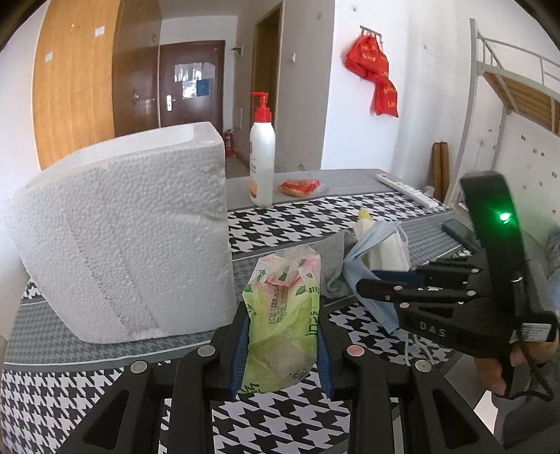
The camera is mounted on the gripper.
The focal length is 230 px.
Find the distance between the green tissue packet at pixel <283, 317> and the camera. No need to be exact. 10 cm
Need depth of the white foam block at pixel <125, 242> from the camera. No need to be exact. 12 cm
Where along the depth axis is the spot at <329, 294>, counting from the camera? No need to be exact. 23 cm
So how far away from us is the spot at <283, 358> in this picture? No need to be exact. 9 cm
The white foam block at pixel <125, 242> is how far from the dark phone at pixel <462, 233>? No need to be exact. 52 cm
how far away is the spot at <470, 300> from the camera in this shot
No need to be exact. 11 cm
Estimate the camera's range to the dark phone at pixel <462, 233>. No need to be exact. 36 cm
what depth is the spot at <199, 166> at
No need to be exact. 12 cm
